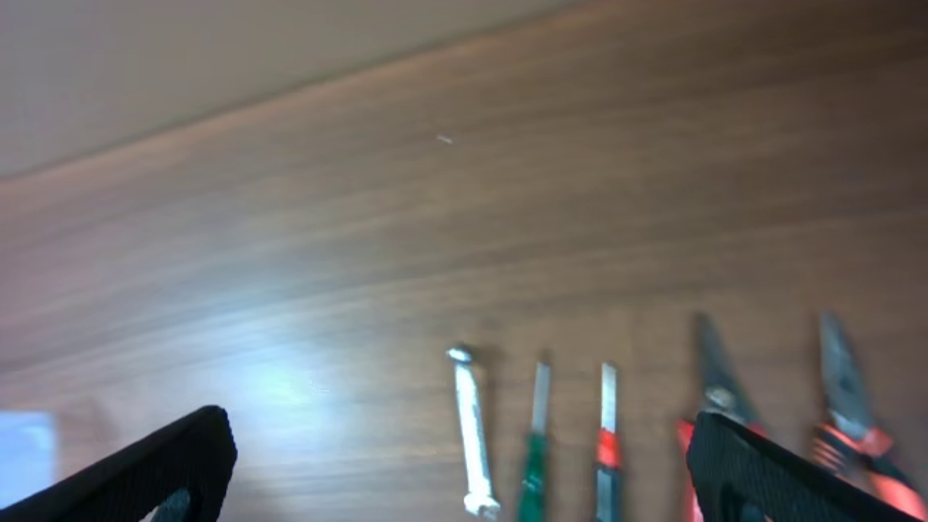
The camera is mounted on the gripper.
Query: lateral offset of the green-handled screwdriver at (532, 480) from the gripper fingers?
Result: 5.3 cm right
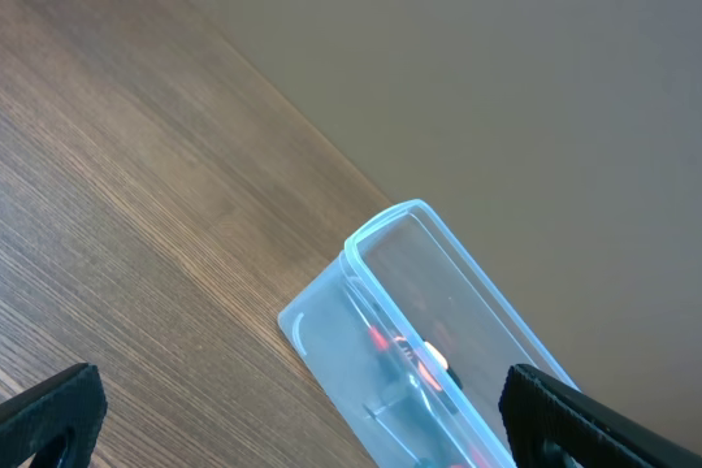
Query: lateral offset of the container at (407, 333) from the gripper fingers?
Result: 6.0 cm right
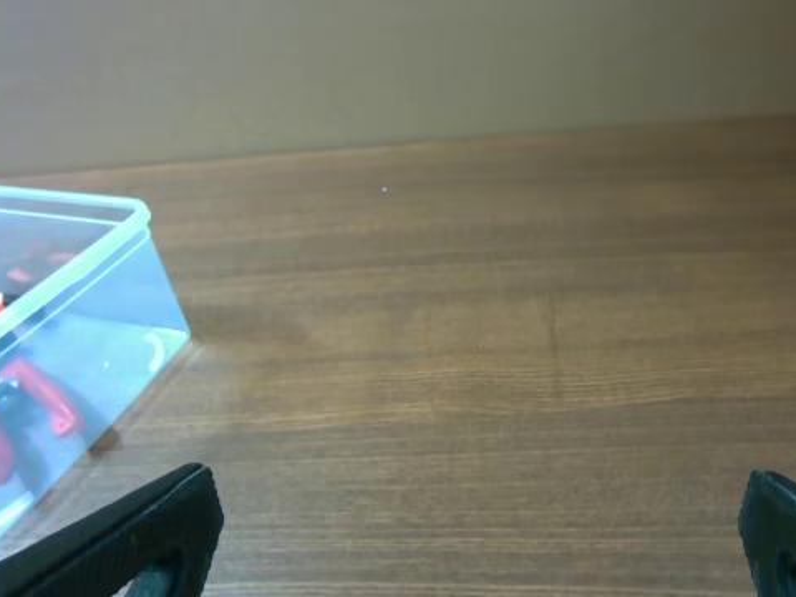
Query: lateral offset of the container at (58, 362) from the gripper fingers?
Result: 21.7 cm left
